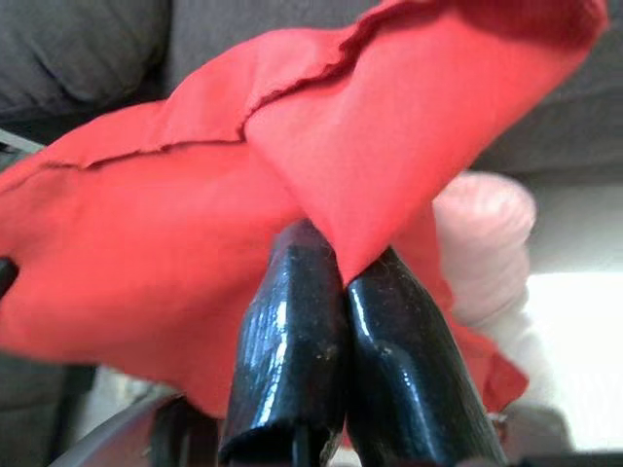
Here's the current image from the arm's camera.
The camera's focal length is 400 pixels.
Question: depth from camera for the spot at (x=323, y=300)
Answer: 6.0 centimetres

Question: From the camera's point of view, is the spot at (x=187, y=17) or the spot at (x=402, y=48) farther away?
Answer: The spot at (x=187, y=17)

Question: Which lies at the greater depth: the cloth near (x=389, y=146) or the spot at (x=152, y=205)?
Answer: The spot at (x=152, y=205)

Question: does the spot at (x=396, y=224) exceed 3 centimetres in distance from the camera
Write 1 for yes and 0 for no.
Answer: 1

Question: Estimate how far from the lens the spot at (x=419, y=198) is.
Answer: 6.9 centimetres

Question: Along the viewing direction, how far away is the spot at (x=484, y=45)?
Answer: 7.1 centimetres

